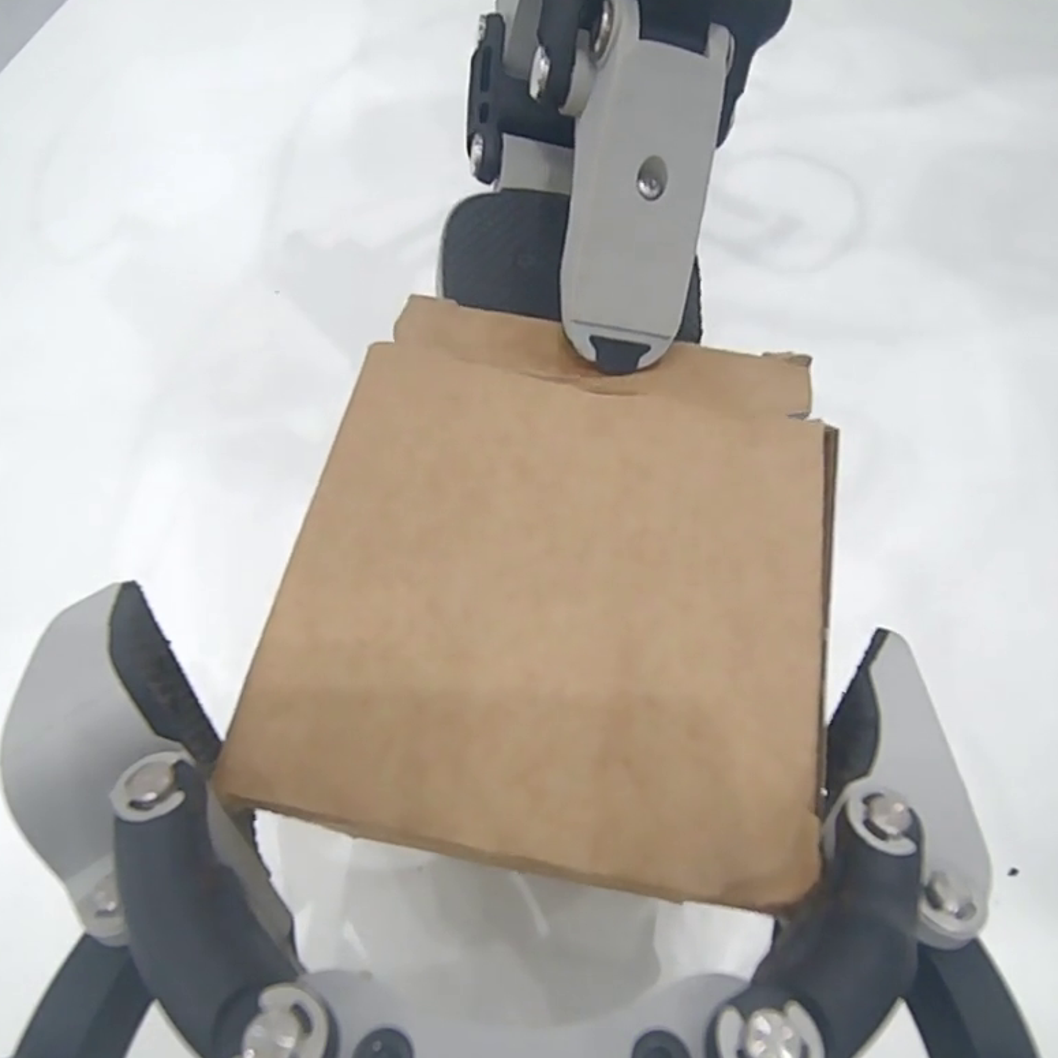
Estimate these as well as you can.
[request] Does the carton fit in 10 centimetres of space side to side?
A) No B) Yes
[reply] B)
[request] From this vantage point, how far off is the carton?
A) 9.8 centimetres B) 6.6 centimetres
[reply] A)
